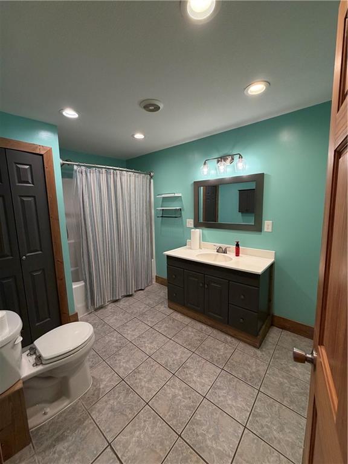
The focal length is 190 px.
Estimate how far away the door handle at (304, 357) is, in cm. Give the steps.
Endpoints: (292, 355), (316, 358)
Real span ≈ 8.6 cm
Apparent span = √((316 - 292)² + (358 - 355)²) = 24 px
Depth = focal length · real span / apparent span = 190 · 8.6 / 24 = 68.1 cm
